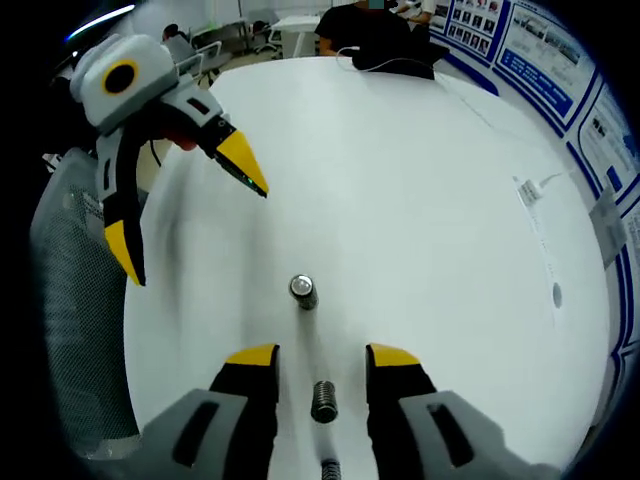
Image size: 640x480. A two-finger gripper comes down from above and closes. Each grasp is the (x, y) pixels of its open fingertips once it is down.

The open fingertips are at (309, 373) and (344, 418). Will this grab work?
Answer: Yes

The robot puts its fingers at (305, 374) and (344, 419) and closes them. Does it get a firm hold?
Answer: Yes

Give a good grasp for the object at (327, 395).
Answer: [[297, 398], [350, 396]]

